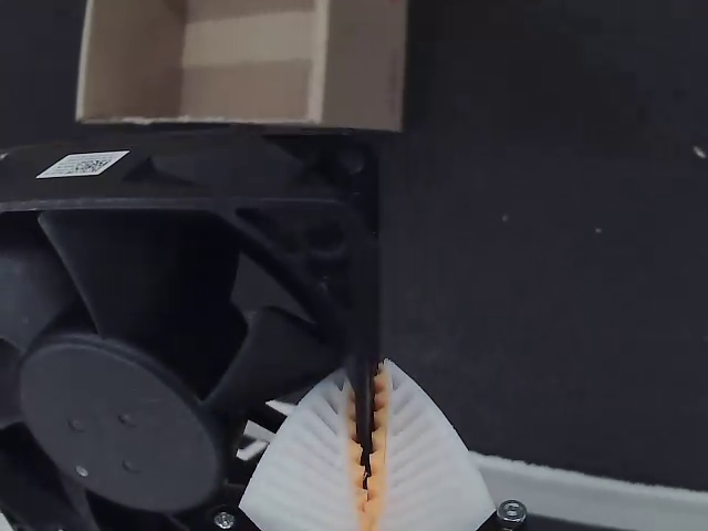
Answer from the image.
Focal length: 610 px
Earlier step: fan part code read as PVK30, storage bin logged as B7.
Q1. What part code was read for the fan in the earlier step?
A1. The fan's part code was read as PVK30.

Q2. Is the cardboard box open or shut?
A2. The cardboard box is open.

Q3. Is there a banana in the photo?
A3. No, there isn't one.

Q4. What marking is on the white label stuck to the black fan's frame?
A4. A small black-and-white printed code

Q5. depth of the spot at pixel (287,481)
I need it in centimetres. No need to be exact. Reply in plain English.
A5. Looking through the camera, the spot at pixel (287,481) is about 11cm away.

